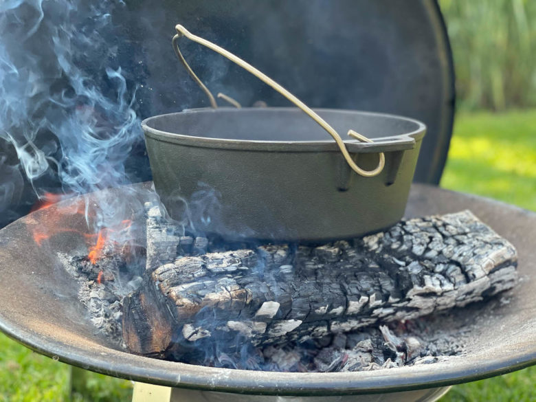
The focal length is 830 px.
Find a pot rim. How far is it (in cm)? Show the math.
Location: (288, 144)
Opposite edges: (143, 132), (422, 136)
Apparent span = sqrt((422 - 143)^2 + (136 - 132)^2) = 279 px
Actual span ≈ 28.8 cm
Depth = focal length * actual span / apparent span = 830 * 28.8 / 279 = 85.7 cm
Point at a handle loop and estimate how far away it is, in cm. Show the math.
Location: (282, 92)
Opposite edges: (174, 36), (383, 166)
Apparent span = sqrt((383 - 174)^2 + (166 - 36)^2) = 246 px
Actual span ≈ 25.1 cm
Depth = focal length * actual span / apparent span = 830 * 25.1 / 246 = 84.7 cm
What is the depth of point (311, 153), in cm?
86.4
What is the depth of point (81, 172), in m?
1.116
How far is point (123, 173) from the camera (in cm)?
113.9
